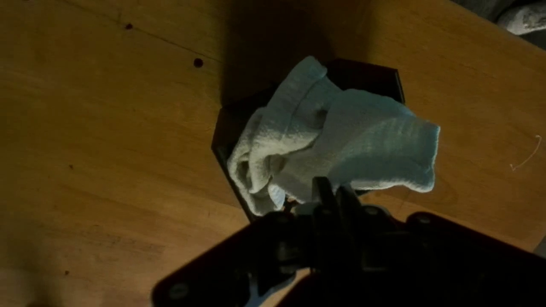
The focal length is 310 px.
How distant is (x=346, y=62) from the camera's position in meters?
0.301

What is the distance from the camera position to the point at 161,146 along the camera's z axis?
1.122 feet

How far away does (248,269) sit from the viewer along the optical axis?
0.099m

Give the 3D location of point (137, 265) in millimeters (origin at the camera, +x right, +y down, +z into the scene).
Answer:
(-171, 139, 393)

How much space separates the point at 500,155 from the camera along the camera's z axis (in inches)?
15.37

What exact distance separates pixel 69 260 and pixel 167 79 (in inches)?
10.07

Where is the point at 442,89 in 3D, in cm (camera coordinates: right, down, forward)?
(18.9, -7.4, 35.1)

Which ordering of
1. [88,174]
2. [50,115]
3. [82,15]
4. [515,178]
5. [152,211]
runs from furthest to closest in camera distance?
1. [515,178]
2. [152,211]
3. [88,174]
4. [50,115]
5. [82,15]

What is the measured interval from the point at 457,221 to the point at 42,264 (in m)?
0.529

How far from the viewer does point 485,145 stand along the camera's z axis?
1.257ft

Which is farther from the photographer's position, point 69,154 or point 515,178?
point 515,178

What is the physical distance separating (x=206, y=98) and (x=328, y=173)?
7.54 inches

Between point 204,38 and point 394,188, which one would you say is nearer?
point 204,38

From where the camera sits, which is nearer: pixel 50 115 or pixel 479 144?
pixel 50 115

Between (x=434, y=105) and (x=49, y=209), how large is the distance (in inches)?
17.83

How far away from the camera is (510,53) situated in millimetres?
343

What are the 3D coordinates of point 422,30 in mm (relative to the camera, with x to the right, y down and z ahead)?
(154, -130, 326)

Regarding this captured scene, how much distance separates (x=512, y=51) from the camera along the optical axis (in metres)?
0.343

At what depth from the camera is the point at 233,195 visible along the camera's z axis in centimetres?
37.3

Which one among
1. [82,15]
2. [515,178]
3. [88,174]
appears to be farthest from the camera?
[515,178]

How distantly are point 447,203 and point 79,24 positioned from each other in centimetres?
46.3

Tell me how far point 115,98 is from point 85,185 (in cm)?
10.8

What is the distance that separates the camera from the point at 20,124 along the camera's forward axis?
0.318 metres
